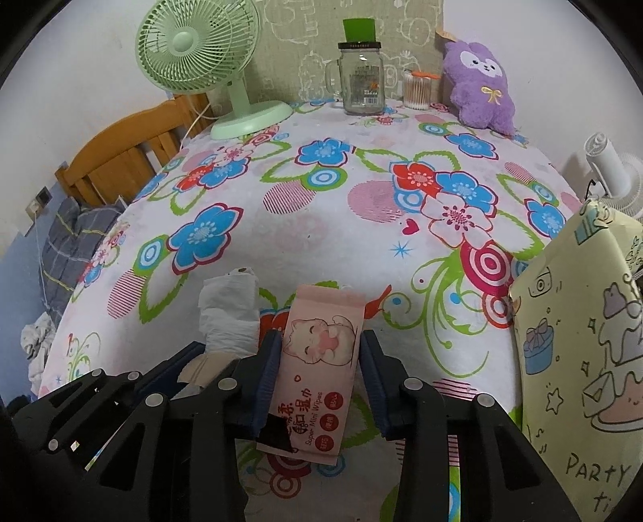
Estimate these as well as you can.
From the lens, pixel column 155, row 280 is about 20.2 cm away.
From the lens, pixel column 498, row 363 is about 12.0 cm away.
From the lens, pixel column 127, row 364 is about 15.2 cm away.
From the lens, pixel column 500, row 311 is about 13.9 cm away.
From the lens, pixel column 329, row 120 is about 36.8 cm away.
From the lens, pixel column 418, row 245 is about 18.3 cm away.
